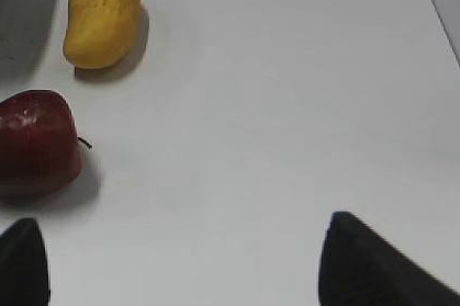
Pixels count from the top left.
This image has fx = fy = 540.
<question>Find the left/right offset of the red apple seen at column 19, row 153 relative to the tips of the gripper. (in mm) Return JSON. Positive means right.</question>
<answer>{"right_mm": -103}</answer>
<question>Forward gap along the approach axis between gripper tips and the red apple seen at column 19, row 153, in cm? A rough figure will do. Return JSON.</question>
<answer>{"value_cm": 21}</answer>
